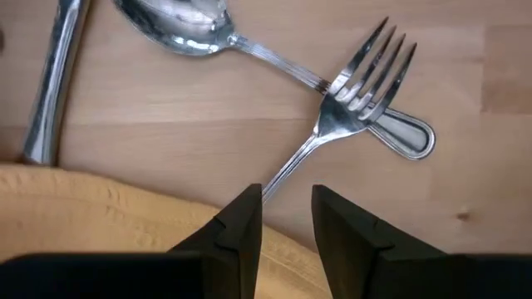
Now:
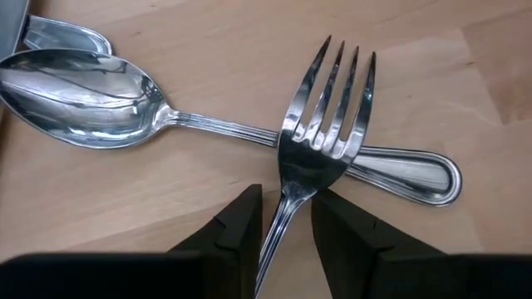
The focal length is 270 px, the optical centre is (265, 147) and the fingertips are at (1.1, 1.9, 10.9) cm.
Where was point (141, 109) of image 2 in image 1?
[218, 28]
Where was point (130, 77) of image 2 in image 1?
[216, 1]
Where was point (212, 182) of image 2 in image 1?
[257, 100]
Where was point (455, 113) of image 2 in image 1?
[451, 96]
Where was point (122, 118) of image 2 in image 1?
[203, 32]
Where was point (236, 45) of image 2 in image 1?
out of view
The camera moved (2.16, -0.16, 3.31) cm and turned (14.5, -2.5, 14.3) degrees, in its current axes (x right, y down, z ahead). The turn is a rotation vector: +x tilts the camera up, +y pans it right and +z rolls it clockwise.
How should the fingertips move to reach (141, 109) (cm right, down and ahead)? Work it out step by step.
Same point in image 1: (218, 28)
Lens distortion: small
Without the rotation = (218, 28) rotated by (-14.5, 2.5, -14.3) degrees = (215, 115)
Parallax in x = 215 − 141 = 74 px
Pixels from centre = 215 − 265 = -50 px
Depth = (focal length × move right − pixels from centre × move ahead) / parallax = (270 × 2.16 − (-50) × 3.31) / 74 = (583.2 − (-165.5)) / 74 = 748.7 / 74 = 10.1 cm
Right of the camera = (x − centre x) × depth / focal length = (141 − 265) × 10.1 / 270 = -4.6 cm
Down from the camera = (y − centre y) × depth / focal length = (109 − 147) × 10.1 / 270 = -1.4 cm
From the fingertips = (right, down, depth) − fingertips = (-4.6, -1.4, 10.1) − (1.1, 1.9, 10.9) = (-5.7, -3.3, -0.8) cm
Is that point where the fingertips would close? no
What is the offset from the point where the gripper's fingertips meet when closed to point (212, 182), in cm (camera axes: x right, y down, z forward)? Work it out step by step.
Same point in image 1: (257, 100)
Lens distortion: small
Without the rotation = (257, 100) rotated by (-14.5, 2.5, -14.3) degrees = (266, 170)
Parallax in x = 266 − 212 = 54 px
Pixels from centre = 266 − 265 = 1 px
Depth = (focal length × move right − pixels from centre × move ahead) / parallax = (270 × 2.16 − 1 × 3.31) / 54 = (583.2 − 3.31) / 54 = 579.89 / 54 = 10.7 cm
Right of the camera = (x − centre x) × depth / focal length = (212 − 265) × 10.7 / 270 = -2.1 cm
Down from the camera = (y − centre y) × depth / focal length = (182 − 147) × 10.7 / 270 = 1.4 cm
From the fingertips = (right, down, depth) − fingertips = (-2.1, 1.4, 10.7) − (1.1, 1.9, 10.9) = (-3.2, -0.5, -0.2) cm
Is that point where the fingertips would close? maybe
